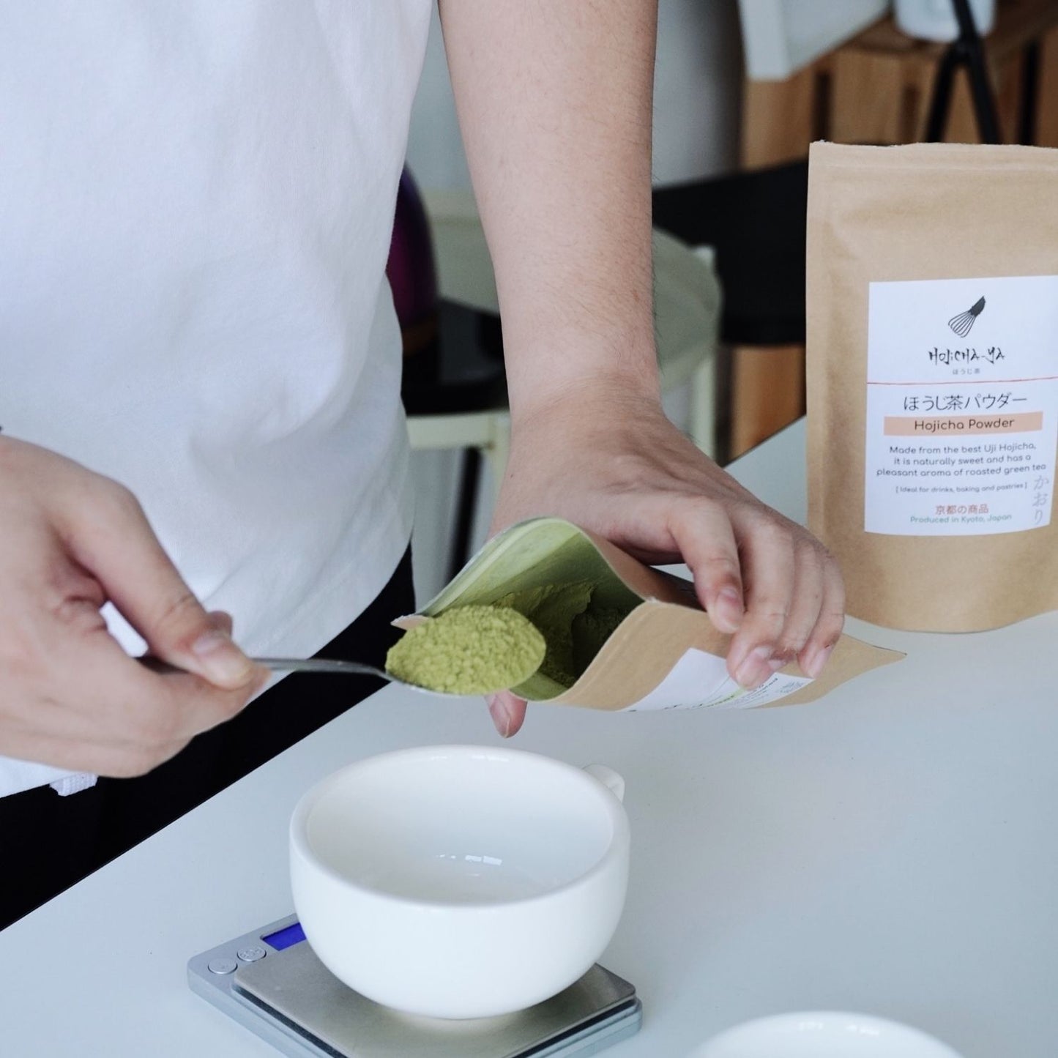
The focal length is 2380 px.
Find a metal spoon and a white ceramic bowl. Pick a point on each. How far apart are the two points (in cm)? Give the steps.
Metal spoon: at (339, 668), depth ≈ 80.1 cm
White ceramic bowl: at (461, 876), depth ≈ 83.1 cm
Gap in the image plane ≈ 8.4 cm
Depth gap = 83.1 − 80.1 = 3.0 cm
Total distance = √(gap in the image plane² + depth gap²) = √(8.4² + 3.0²) = 8.9 cm
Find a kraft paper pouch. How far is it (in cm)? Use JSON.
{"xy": [643, 632], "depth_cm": 82.9}
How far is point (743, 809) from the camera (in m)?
0.931
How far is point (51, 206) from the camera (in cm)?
90.7
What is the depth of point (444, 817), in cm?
83.3
